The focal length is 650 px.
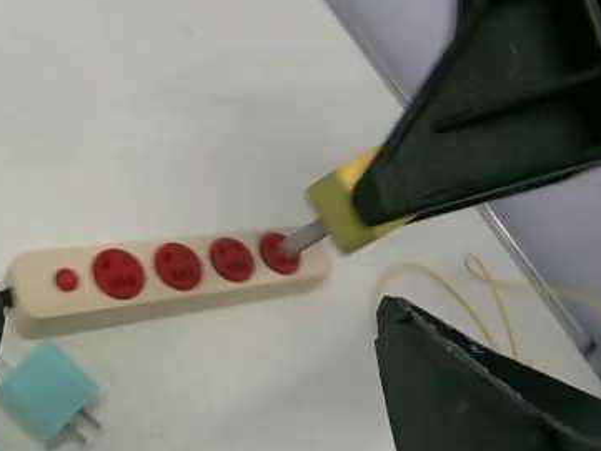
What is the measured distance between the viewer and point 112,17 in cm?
58.9

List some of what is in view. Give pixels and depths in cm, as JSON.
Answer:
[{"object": "end socket", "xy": [285, 253], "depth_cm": 49.9}, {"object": "plug", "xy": [350, 207], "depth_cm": 21.5}]

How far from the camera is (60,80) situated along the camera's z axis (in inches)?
20.07

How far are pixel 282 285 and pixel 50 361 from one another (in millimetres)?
192

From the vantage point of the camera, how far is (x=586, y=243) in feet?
2.479

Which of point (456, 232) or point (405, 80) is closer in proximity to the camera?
point (456, 232)

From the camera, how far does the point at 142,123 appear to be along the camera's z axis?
53.4 cm

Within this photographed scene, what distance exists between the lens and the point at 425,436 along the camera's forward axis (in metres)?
0.118

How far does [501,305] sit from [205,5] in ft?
1.407

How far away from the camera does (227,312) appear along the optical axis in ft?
1.559

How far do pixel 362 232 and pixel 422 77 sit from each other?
67.5 cm

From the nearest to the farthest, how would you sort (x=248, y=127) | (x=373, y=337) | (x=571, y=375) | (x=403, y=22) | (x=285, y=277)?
(x=285, y=277)
(x=373, y=337)
(x=248, y=127)
(x=571, y=375)
(x=403, y=22)

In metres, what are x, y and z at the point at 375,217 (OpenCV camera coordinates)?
(0.023, -0.003, 0.209)

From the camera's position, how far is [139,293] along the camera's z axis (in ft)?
1.340

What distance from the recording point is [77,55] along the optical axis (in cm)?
53.6

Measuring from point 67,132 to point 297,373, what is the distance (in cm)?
25.2

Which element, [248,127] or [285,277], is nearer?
[285,277]

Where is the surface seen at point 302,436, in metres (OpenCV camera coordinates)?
(0.000, 0.146, 0.453)
